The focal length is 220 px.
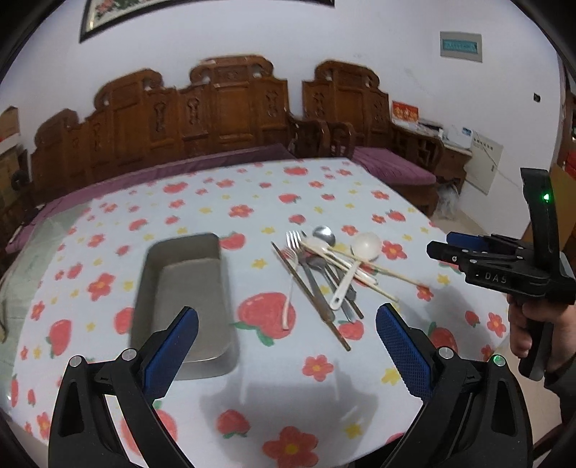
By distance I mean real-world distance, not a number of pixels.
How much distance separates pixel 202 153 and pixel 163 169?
263mm

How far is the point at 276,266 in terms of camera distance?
358 mm

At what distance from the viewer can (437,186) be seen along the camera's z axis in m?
1.119

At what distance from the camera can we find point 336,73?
1.150m

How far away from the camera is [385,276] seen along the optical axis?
13.47 inches

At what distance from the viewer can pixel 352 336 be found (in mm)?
261

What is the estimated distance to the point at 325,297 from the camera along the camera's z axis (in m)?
0.311

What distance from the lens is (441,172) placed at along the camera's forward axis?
125.0 centimetres

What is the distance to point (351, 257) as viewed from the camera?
0.354 m

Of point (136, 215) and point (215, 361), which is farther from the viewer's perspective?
point (136, 215)

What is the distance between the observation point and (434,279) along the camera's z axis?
0.334 meters

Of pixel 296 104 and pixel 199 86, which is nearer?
pixel 199 86

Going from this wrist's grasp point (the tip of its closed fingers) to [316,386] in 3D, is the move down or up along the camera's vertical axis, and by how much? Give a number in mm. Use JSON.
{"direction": "down", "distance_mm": 124}

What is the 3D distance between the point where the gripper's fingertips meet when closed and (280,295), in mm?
186

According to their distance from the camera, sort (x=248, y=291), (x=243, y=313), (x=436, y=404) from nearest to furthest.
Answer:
1. (x=436, y=404)
2. (x=243, y=313)
3. (x=248, y=291)

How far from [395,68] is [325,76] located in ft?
2.142

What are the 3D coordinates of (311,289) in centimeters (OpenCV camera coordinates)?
(3.5, 6.7, 32.3)

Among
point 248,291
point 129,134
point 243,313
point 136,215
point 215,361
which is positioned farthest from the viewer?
point 129,134

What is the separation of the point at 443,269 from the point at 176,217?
585 millimetres

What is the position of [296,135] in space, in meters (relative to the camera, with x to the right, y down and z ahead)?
(0.048, -0.613, 1.132)

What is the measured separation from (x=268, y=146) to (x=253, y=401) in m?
1.321

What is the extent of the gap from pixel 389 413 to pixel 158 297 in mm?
352

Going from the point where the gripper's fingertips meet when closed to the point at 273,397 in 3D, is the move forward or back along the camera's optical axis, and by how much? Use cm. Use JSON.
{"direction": "forward", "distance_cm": 6.9}

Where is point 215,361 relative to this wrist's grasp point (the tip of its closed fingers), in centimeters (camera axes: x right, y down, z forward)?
(-7.1, 8.0, 5.9)

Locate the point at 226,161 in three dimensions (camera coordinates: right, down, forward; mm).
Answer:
(-324, -442, 1092)

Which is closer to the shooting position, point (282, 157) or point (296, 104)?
point (282, 157)

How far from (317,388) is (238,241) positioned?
0.287m
